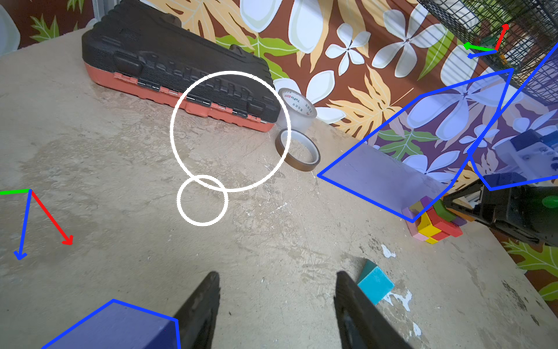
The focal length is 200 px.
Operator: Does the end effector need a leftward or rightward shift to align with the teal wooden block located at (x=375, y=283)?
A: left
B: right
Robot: B: right
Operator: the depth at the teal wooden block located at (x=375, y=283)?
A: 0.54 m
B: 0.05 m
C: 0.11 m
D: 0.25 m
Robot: D: 0.25 m
